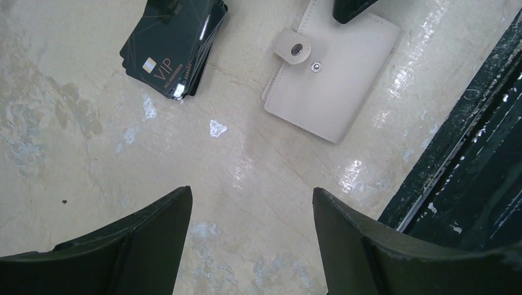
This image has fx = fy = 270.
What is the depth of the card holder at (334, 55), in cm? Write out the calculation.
Actual size: about 9.3 cm
Edge pixels: (275, 40), (370, 87)
Size in the image = sqrt((370 - 275)^2 + (87 - 40)^2) = 106 px
Distance from the camera = focal length * actual size / size in the image = 270 * 9.3 / 106 = 23.7 cm
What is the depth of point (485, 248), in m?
0.244
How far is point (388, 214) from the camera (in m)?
0.254
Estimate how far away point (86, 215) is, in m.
0.291
